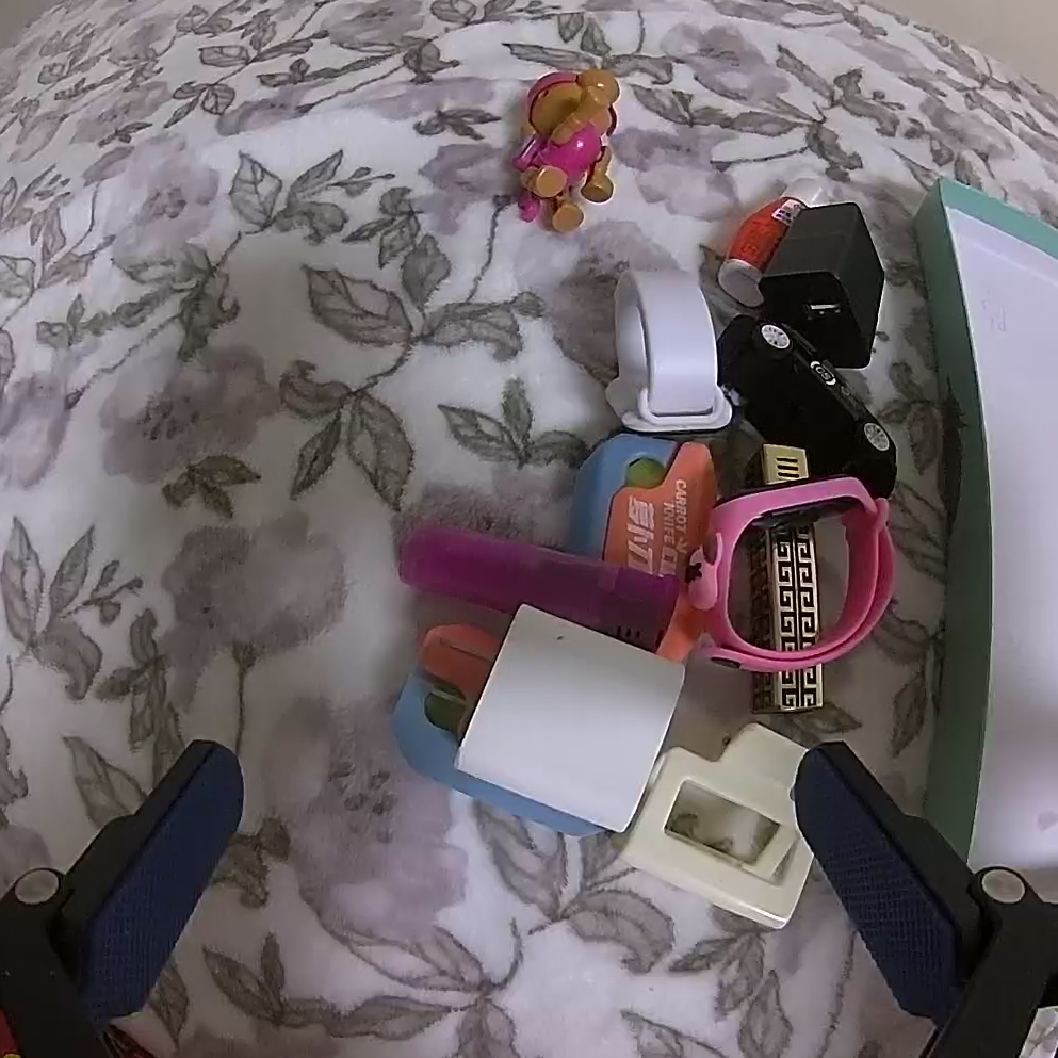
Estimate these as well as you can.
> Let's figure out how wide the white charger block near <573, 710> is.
4.1 centimetres.
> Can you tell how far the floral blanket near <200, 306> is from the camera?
23.0 centimetres.
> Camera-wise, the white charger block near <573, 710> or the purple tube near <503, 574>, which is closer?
The white charger block.
